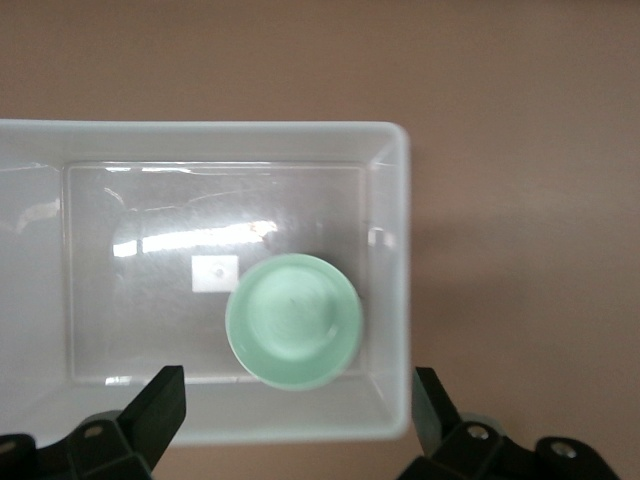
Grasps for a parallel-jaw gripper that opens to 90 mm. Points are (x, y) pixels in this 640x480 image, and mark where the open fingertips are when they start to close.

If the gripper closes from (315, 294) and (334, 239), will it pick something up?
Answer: Yes

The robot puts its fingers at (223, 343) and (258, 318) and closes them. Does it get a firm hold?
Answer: Yes

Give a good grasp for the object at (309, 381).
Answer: [[219, 314], [255, 315]]

